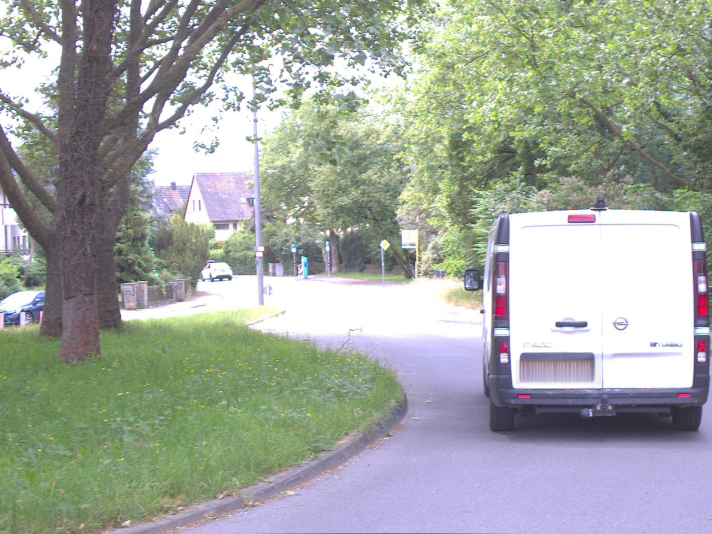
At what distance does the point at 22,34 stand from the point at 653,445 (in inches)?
923

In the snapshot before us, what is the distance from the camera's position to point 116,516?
27.5ft

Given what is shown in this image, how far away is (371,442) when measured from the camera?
1212 centimetres

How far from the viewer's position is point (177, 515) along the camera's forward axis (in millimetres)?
8837

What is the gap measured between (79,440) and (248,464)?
1.62 metres

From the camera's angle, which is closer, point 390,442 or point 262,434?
point 262,434

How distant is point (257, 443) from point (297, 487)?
569 mm

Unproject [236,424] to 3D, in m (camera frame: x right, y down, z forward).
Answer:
(-0.92, 1.20, 11.67)

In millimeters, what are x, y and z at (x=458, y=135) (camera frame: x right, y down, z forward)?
(3275, -4183, 48924)

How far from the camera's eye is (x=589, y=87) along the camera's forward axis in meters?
35.0

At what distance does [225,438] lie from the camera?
35.8ft

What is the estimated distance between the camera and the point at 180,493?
908cm

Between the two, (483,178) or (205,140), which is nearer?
(205,140)

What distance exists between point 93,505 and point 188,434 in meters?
2.70

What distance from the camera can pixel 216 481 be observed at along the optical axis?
944 centimetres

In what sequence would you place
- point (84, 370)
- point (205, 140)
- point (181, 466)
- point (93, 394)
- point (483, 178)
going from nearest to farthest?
1. point (181, 466)
2. point (93, 394)
3. point (84, 370)
4. point (205, 140)
5. point (483, 178)

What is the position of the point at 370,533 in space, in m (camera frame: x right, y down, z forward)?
(0.08, 1.49, 8.59)

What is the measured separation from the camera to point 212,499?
9277 millimetres

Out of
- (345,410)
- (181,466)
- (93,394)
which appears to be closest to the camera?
(181,466)

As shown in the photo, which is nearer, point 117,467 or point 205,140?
point 117,467

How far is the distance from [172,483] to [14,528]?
1.48 meters

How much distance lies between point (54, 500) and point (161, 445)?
2276 mm

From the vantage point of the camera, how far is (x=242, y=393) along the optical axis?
14.6 meters
